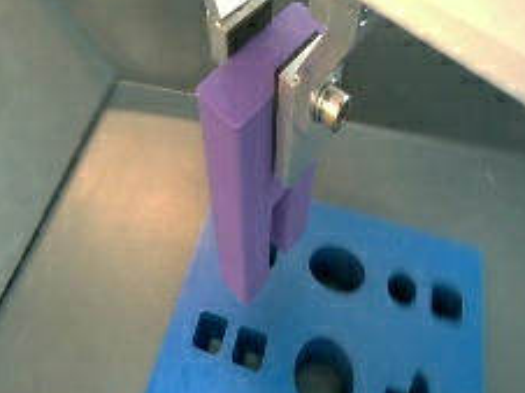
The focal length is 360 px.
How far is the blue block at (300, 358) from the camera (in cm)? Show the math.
Physical span ≈ 23.6 cm
Edge pixels: (159, 358), (482, 358)
Span in pixels = 482 - 159 = 323 px
Distance = focal length · physical span / span in pixels = 360 · 23.6 / 323 = 26.3 cm
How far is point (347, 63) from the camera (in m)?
0.386
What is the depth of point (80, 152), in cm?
43.8
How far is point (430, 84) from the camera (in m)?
0.371
